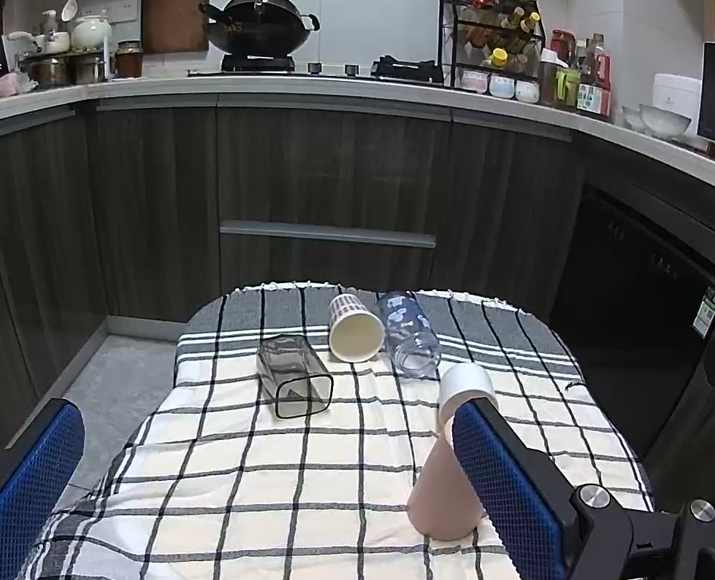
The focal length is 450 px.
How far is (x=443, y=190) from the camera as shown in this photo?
115.7 centimetres

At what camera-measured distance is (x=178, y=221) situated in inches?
45.57

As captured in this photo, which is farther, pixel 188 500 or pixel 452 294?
pixel 452 294

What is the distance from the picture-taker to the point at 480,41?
1350 mm

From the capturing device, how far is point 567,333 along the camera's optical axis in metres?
1.204

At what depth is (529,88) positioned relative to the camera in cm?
129.3

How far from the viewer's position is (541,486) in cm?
8.0

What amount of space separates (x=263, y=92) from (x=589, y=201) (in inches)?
35.37

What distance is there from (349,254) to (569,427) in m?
0.817

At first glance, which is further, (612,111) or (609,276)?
(612,111)

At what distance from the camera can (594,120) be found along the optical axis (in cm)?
98.6

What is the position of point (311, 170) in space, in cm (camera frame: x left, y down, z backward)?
(11.2, -30.5, -111.5)

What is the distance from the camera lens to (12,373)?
778 mm

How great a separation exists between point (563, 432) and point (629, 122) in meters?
0.994

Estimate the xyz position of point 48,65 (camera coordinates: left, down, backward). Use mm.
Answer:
(1076, -827, -1187)

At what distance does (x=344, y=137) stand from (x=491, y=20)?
0.755 meters

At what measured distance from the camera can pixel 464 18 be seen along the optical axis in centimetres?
128.0

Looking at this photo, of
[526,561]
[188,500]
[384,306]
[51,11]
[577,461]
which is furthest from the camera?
[51,11]

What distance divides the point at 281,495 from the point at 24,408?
84.3cm

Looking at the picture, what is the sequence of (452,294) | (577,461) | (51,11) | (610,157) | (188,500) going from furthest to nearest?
(51,11)
(610,157)
(452,294)
(577,461)
(188,500)

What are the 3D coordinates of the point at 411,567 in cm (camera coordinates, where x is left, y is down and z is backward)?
(-5.7, 23.6, -33.3)

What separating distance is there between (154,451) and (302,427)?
0.163m

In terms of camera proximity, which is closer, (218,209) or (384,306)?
(384,306)
